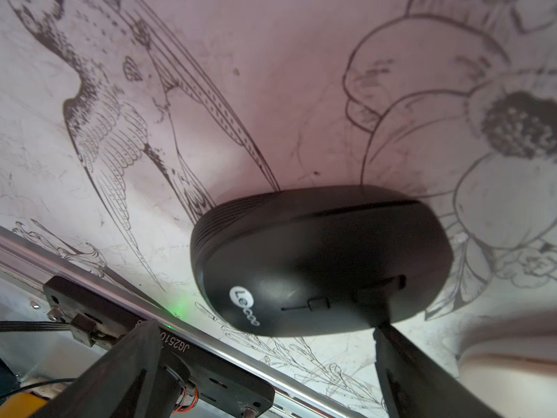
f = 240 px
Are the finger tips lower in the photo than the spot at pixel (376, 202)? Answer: Yes.
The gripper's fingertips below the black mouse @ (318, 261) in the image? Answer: Yes.
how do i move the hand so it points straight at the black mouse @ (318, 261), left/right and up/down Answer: 17 mm right, 37 mm up.
